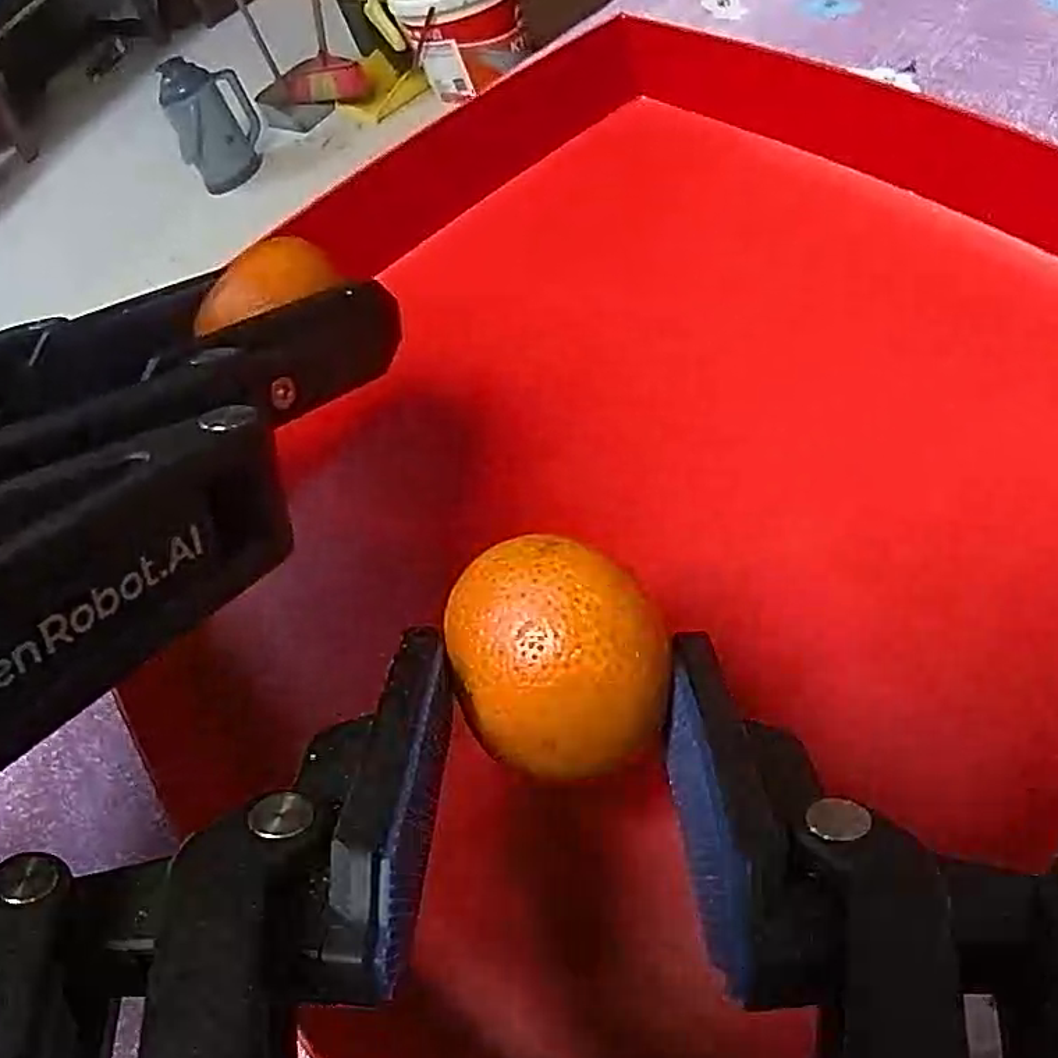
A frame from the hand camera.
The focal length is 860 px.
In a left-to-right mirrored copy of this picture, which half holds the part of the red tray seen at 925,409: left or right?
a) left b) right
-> a)
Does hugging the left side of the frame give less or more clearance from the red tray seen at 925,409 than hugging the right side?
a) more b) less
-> a)
